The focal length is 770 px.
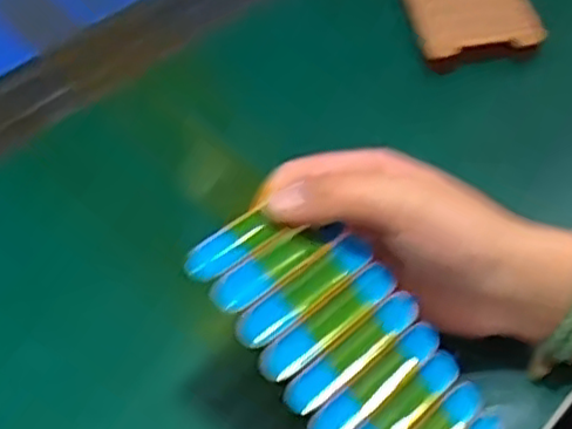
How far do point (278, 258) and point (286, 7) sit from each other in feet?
1.200

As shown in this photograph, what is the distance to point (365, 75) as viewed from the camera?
70.8 cm

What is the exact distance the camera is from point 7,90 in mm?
463

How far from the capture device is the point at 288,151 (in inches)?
30.46

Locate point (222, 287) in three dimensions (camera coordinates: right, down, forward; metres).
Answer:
(-0.024, 0.028, 0.295)

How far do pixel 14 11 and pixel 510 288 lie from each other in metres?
0.383

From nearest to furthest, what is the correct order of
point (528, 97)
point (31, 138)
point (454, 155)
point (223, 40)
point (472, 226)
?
point (472, 226), point (31, 138), point (223, 40), point (528, 97), point (454, 155)

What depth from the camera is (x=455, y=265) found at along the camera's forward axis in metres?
0.305

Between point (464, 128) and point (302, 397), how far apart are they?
0.595 m

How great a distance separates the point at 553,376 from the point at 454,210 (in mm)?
104

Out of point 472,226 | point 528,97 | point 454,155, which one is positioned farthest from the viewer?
point 454,155

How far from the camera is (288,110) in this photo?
719 mm

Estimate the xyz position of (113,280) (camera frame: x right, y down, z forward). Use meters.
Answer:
(-0.104, 0.040, 0.479)

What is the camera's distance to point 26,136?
18.12 inches

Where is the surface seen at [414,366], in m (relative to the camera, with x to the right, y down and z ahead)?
(0.053, 0.063, 0.315)

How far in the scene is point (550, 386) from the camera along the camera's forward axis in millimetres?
345

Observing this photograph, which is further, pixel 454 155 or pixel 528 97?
pixel 454 155

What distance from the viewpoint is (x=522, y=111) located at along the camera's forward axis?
779mm

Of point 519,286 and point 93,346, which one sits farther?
point 93,346

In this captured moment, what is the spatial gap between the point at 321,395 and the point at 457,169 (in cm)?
63.7

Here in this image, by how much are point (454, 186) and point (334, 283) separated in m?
0.065

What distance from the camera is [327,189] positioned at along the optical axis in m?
0.302
